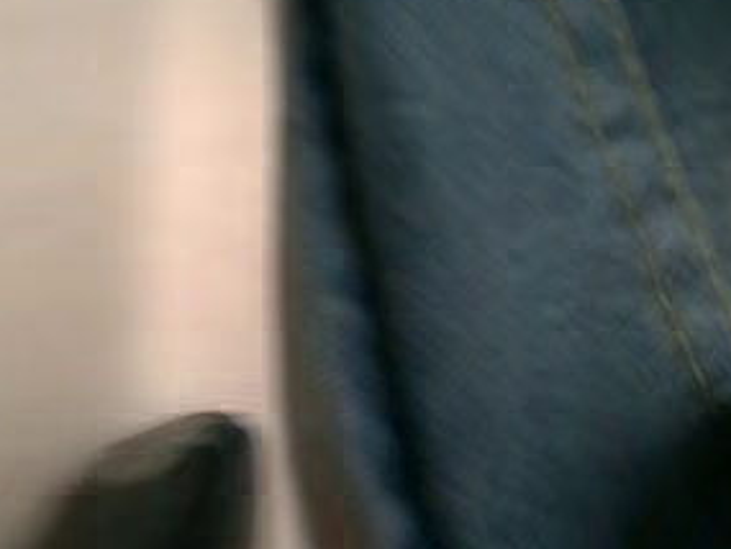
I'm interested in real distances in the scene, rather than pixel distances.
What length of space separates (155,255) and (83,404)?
0.017 metres

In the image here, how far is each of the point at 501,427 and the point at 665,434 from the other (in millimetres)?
18

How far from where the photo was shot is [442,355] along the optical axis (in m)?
0.096

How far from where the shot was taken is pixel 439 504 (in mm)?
93

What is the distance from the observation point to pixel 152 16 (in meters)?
0.111

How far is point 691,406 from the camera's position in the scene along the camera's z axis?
10.3 cm

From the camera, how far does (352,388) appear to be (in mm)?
98

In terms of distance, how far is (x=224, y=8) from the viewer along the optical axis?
0.113m

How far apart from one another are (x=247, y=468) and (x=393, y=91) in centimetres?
4.1

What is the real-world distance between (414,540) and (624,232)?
41mm

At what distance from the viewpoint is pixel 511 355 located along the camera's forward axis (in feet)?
0.324

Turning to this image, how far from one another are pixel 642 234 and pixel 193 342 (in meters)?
0.050

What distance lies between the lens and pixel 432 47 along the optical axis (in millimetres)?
108

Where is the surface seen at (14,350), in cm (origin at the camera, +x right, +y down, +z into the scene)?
(-3.3, 0.7, 9.6)

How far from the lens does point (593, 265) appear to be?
0.347ft

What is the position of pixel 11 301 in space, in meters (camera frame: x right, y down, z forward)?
(-0.034, 0.003, 0.098)

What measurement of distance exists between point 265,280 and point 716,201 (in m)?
0.053

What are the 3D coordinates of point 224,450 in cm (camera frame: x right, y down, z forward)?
(-1.2, 1.5, 8.7)
